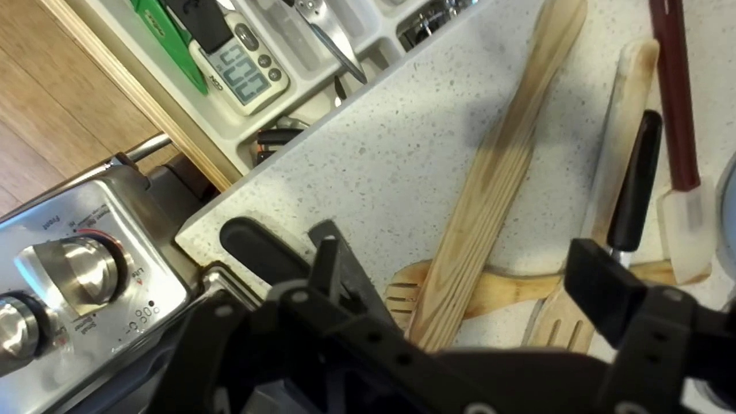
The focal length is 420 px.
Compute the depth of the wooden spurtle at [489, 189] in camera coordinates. 31.7 centimetres
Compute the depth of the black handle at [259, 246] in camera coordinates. 29.5 centimetres
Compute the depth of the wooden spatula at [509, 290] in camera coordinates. 35.8 centimetres
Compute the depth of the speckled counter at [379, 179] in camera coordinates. 31.0 centimetres
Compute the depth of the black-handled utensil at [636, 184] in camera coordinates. 33.0 centimetres
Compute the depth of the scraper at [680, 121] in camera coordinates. 32.3 centimetres
